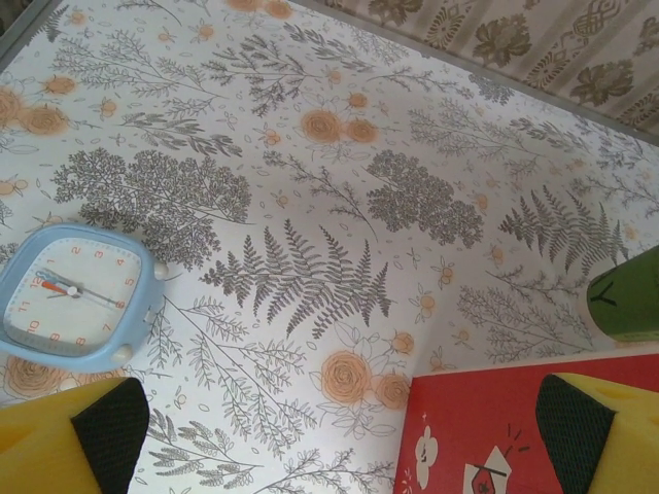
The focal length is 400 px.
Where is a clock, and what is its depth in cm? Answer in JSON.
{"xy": [80, 297], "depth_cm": 26.2}
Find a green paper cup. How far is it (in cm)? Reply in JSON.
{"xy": [619, 303], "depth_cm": 34.4}
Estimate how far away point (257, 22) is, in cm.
43.2
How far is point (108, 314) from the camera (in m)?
0.260
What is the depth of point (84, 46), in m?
0.371
